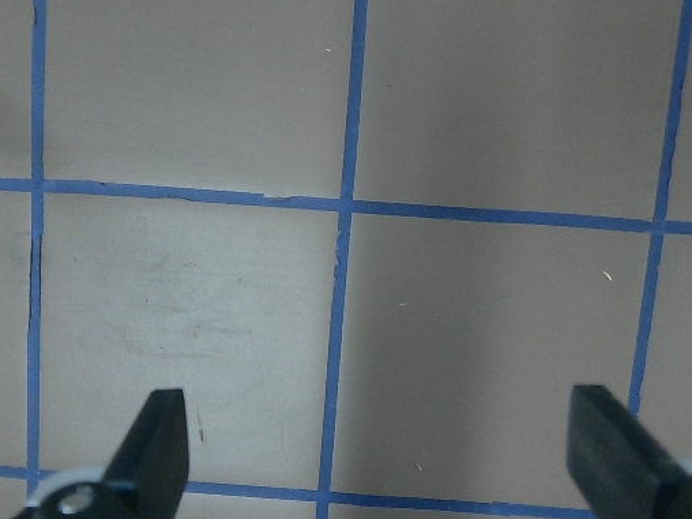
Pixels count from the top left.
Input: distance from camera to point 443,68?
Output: Roughly 0.473 m.
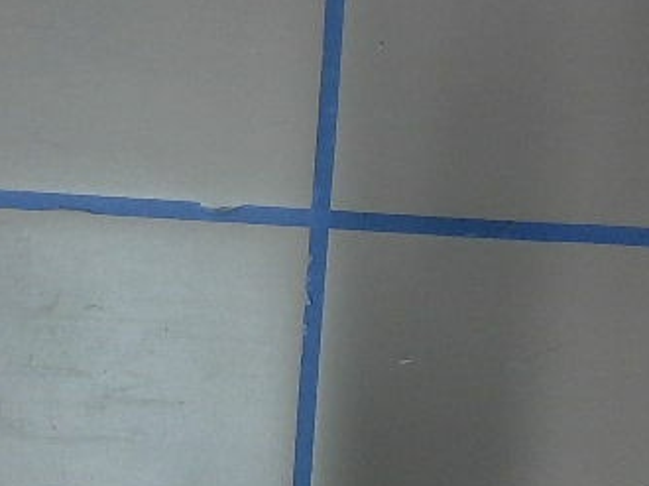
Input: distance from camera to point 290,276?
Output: Roughly 0.486 m.
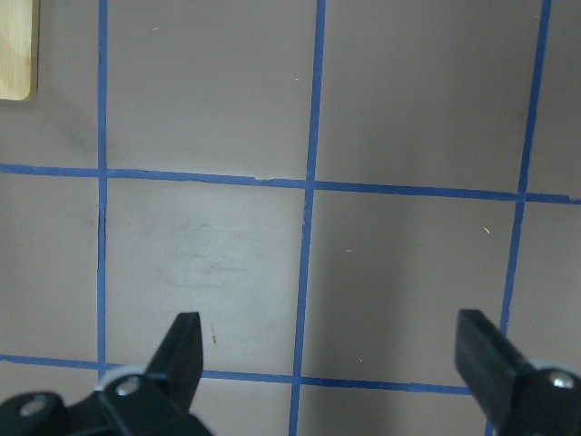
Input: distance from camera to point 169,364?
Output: Roughly 0.112 m.
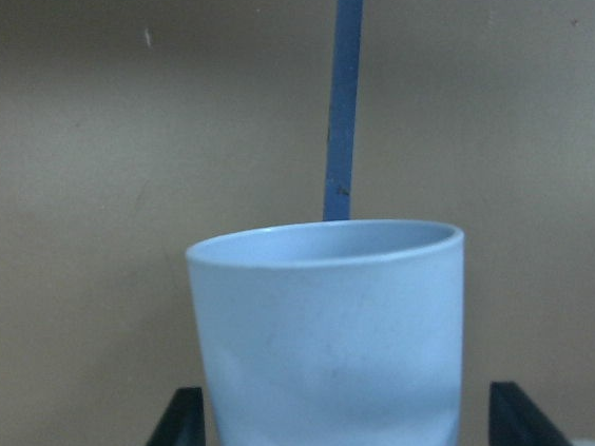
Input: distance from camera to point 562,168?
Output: Roughly 0.196 m.
